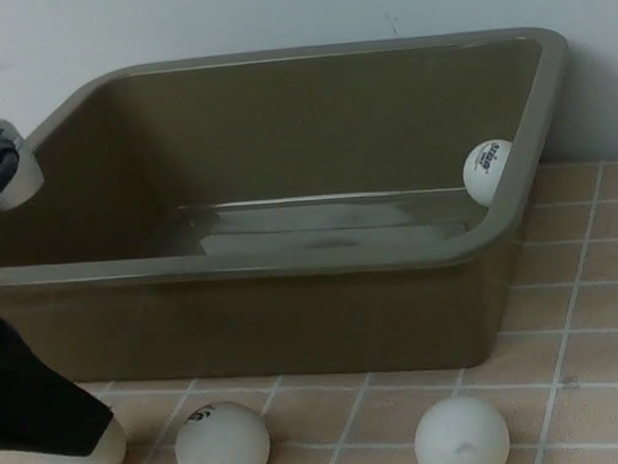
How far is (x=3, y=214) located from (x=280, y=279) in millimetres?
194

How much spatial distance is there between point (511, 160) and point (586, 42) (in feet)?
0.506

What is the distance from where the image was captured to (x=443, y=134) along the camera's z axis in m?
0.663

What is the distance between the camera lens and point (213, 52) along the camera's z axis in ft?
2.395

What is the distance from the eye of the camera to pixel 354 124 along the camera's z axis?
680mm

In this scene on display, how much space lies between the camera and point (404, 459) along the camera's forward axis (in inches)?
19.61

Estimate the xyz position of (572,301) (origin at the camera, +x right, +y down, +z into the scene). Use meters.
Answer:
(0.133, 0.035, 0.555)

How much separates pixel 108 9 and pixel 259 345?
284 millimetres

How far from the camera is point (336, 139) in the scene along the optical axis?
0.689m

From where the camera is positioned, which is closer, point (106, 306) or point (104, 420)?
point (104, 420)

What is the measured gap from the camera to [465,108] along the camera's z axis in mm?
649

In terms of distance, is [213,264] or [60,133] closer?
[213,264]

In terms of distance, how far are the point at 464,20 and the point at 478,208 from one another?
0.109 meters

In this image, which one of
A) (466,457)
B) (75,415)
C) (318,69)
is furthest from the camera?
(318,69)

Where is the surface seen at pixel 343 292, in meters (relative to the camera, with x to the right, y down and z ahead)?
(0.015, 0.027, 0.504)

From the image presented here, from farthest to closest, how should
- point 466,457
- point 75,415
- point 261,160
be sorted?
point 261,160, point 75,415, point 466,457

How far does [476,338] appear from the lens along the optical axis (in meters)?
0.518

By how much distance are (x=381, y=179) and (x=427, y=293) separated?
210 millimetres

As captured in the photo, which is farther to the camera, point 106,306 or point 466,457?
point 106,306

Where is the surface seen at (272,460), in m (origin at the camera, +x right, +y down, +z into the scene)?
(-0.017, 0.106, 0.524)

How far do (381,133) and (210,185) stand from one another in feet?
0.414

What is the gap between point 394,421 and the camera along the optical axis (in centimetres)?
52.1

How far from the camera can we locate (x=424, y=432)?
45.7 cm
